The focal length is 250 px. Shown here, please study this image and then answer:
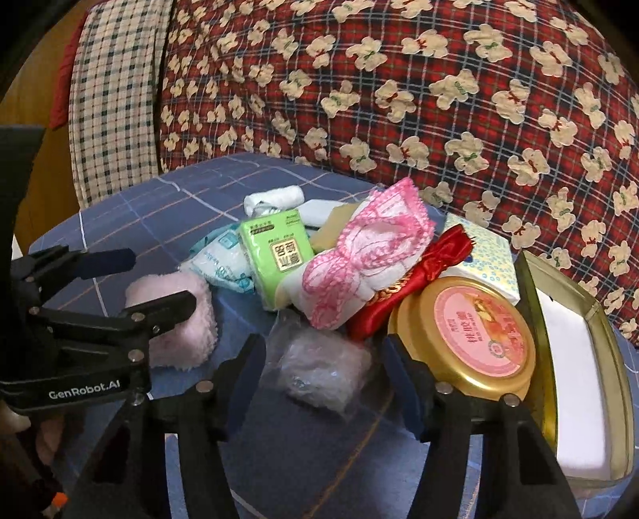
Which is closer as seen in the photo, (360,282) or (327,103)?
(360,282)

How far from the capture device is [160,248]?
227 mm

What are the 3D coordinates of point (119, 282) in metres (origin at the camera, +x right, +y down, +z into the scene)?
(-0.198, 0.008, 0.179)

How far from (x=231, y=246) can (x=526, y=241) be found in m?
0.459

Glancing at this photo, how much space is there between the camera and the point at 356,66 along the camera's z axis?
0.302 metres

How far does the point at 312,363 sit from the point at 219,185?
0.343 m

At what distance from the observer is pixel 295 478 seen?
0.097 meters

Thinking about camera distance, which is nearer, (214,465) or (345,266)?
(214,465)

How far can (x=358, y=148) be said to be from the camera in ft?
1.342

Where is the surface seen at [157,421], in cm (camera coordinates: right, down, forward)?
(-5.3, 4.7, 5.5)

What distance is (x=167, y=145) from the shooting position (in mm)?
676

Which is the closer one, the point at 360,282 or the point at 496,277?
the point at 360,282

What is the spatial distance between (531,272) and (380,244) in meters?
0.206

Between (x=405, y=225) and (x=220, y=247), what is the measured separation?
0.137m

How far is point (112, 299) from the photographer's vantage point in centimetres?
16.3

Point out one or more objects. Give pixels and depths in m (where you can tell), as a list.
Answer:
- open gold box (583,319)
- green tissue pack (276,256): 0.173 m
- pink cloth (184,323): 0.130 m
- gold round tin (467,339): 0.120 m
- dotted tissue pack (487,256): 0.196 m
- red satin pouch (415,288): 0.159 m

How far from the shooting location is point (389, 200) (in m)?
0.144

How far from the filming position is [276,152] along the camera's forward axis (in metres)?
0.540
